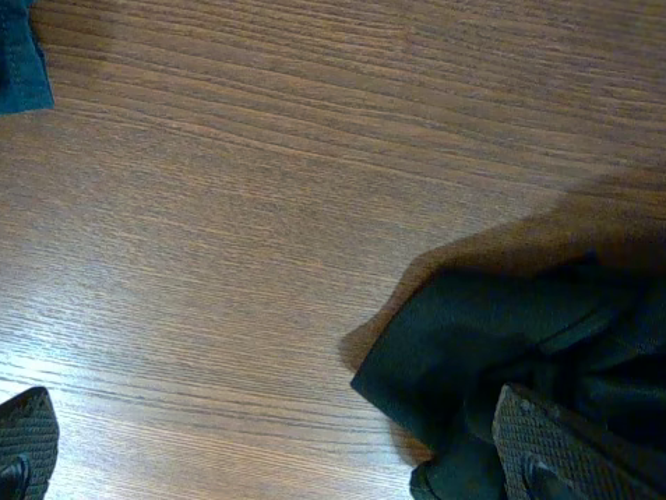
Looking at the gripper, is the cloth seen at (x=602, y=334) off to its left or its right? right
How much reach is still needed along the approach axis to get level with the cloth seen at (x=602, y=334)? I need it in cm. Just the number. 9.0
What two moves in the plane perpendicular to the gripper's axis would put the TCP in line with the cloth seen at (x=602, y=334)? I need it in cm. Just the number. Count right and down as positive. (14.3, 4.8)
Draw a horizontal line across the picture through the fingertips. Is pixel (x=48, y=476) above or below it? below
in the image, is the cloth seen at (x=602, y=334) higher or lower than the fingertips higher
